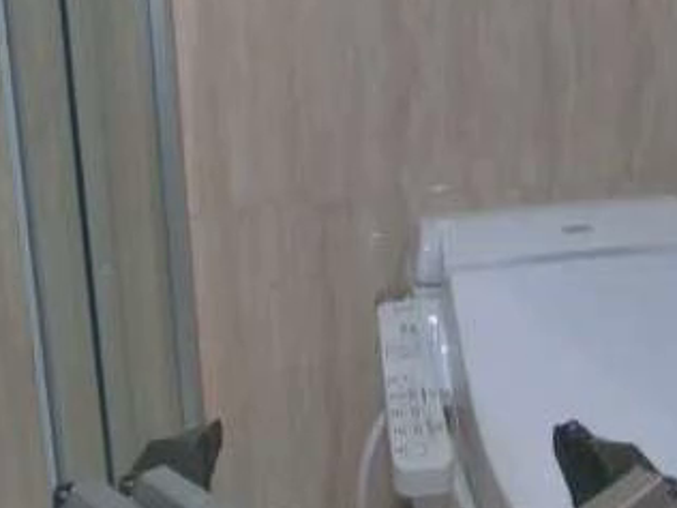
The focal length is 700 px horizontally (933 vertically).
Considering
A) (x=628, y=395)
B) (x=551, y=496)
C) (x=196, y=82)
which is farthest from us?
(x=196, y=82)

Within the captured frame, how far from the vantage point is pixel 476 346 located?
2.639 ft

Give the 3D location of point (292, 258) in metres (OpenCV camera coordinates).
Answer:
(-0.080, 0.003, 1.182)

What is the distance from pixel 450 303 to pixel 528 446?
207 mm

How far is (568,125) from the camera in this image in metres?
1.190

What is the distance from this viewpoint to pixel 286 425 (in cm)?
122.0

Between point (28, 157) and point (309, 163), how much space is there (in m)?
0.564

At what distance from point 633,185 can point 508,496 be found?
0.736m

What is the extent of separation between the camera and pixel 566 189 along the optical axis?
1209mm

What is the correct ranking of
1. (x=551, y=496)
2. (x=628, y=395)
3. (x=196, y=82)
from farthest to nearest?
(x=196, y=82) → (x=628, y=395) → (x=551, y=496)

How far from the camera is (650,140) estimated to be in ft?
3.941

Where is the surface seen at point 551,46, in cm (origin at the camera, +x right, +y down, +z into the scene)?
(36.3, -26.9, 116.7)

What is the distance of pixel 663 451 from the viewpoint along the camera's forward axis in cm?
68.3

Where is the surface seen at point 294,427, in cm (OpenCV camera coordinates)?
(-7.9, 22.5, 122.3)

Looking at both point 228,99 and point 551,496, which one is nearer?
point 551,496

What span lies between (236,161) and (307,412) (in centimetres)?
34.9

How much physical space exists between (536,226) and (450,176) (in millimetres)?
239

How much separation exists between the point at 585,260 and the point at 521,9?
0.422 m

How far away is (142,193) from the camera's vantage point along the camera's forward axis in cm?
109.4

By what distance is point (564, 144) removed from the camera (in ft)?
3.919

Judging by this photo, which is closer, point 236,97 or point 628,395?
point 628,395

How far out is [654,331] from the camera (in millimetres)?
811

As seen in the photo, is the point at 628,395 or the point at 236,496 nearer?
the point at 628,395
